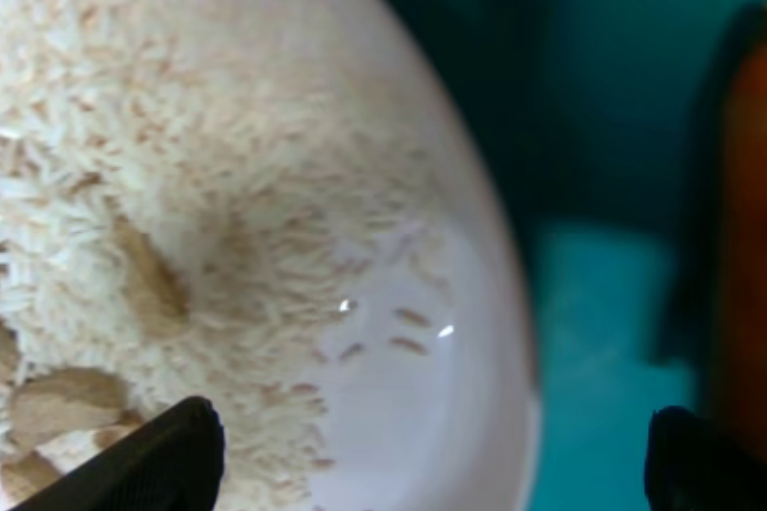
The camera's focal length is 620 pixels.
> Estimate the distance from the fingertips to the white plate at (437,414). [centimeters]
2.3 cm
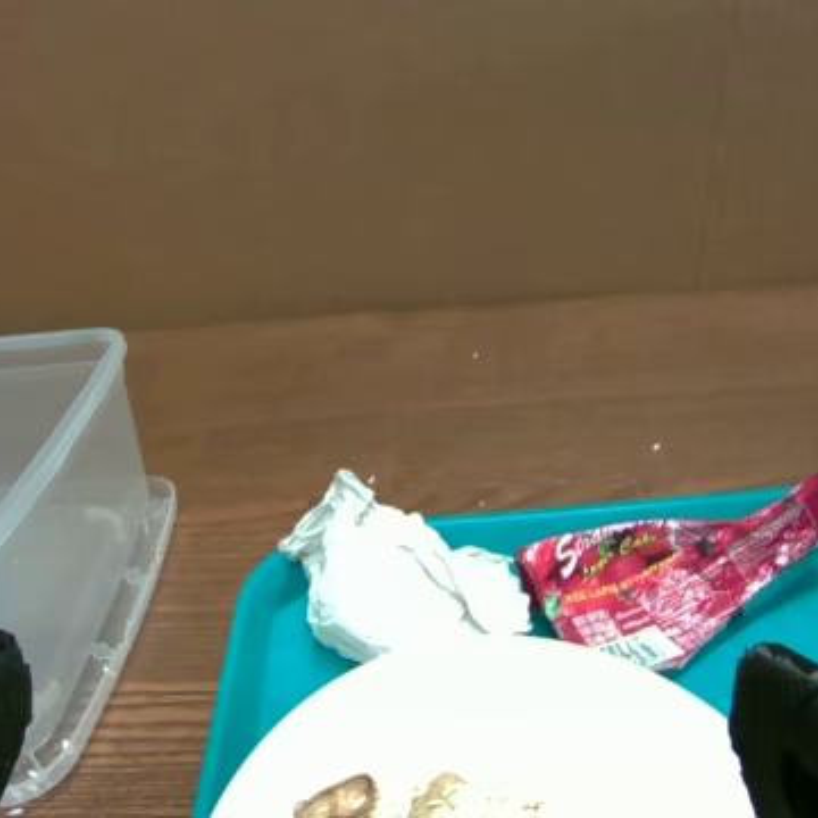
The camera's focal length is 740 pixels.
> Estimate the distance from the fingertips to the red wrapper. [centimeters]
23.6 cm
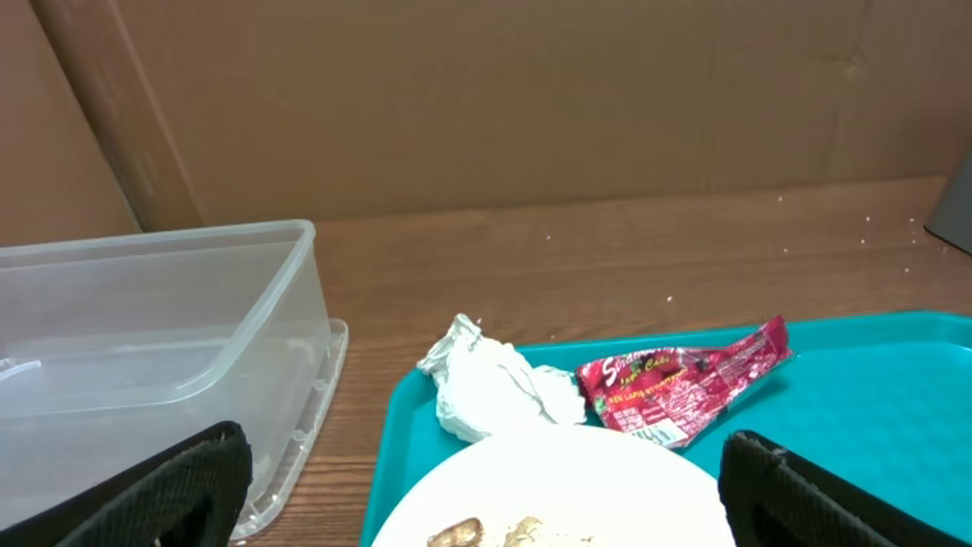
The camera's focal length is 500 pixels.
> Estimate the distance from the fingertips to the white plate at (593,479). [centimeters]
18.4 cm
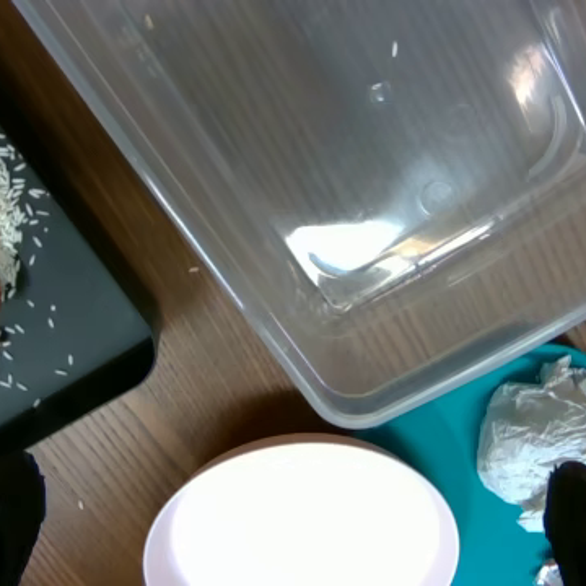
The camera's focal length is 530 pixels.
> Estimate the distance from the fingertips to the teal tray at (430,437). [centimeters]
24.7 cm
